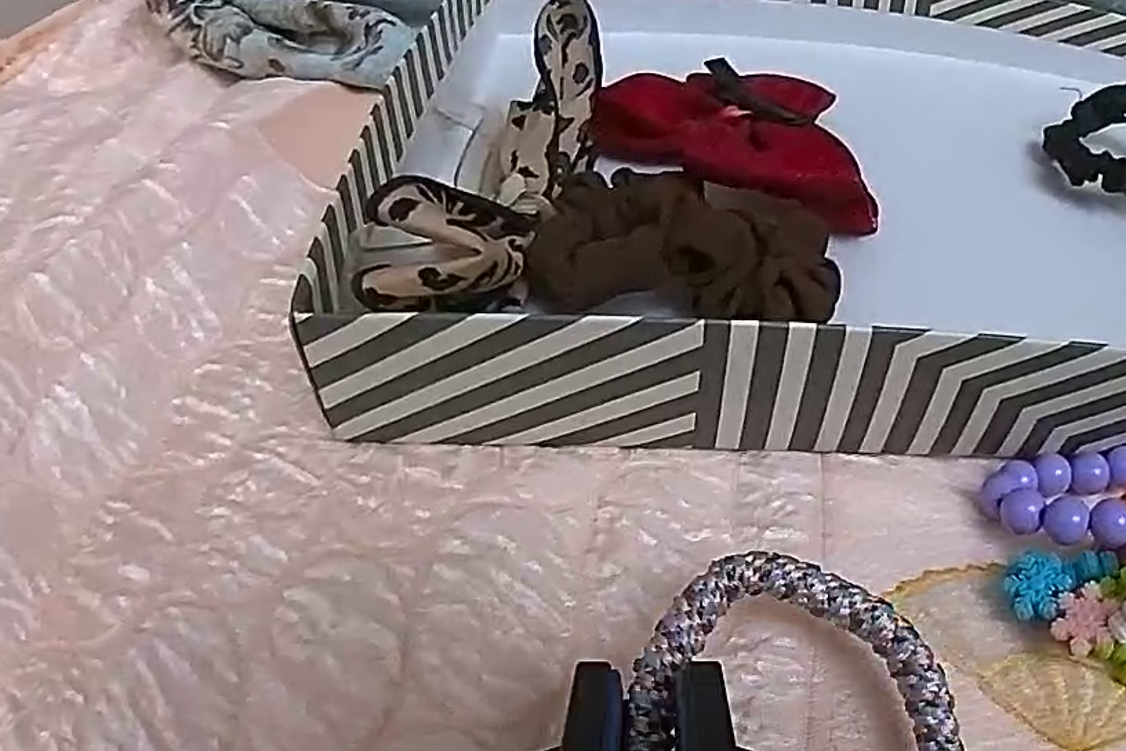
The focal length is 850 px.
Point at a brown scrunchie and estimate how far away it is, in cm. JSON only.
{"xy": [632, 231], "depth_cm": 18.6}
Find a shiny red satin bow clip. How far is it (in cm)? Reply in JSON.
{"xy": [747, 131], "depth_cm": 20.4}
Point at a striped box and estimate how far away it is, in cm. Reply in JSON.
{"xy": [486, 381], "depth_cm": 15.7}
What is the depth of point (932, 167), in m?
0.252
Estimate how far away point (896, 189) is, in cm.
24.2
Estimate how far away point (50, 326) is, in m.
0.166
